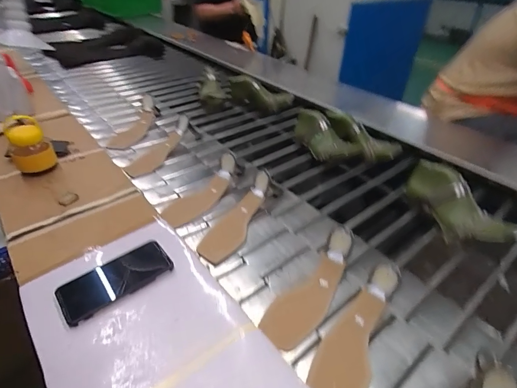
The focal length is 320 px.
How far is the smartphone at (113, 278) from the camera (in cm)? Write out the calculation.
Edge pixels: (61, 311), (165, 252)
Real span across the line of sight: about 19.0 cm
Span in pixels = sqrt((165 - 61)^2 + (311 - 252)^2) = 120 px
Depth = focal length * real span / span in pixels = 320 * 19.0 / 120 = 50.7 cm
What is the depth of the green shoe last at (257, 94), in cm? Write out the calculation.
Edge pixels: (229, 79), (291, 104)
Real span across the line of sight: about 23.8 cm
Span in pixels = sqrt((291 - 229)^2 + (104 - 79)^2) = 67 px
Depth = focal length * real span / span in pixels = 320 * 23.8 / 67 = 113.7 cm
